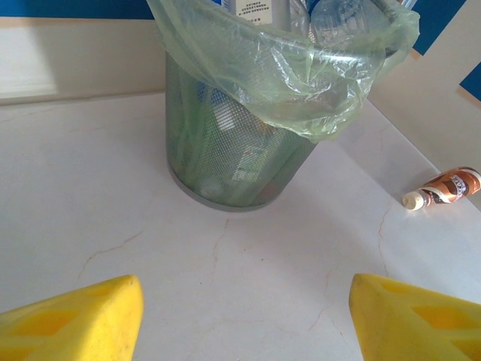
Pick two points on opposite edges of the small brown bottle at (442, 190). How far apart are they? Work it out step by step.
Physical size ≈ 5.3 cm
Edge pixels: (437, 177), (447, 203)
Size in the image = sqrt((447 - 437)^2 + (203 - 177)^2) = 28 px
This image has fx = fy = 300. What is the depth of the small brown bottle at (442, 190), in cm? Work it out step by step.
Depth = focal length * physical size / size in the image = 300 * 5.3 / 28 = 56.8 cm
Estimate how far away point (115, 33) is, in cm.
48.8
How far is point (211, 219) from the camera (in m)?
0.438
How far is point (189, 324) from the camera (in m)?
0.344
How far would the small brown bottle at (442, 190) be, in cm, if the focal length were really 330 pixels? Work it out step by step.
Depth = focal length * physical size / size in the image = 330 * 5.3 / 28 = 62.5 cm
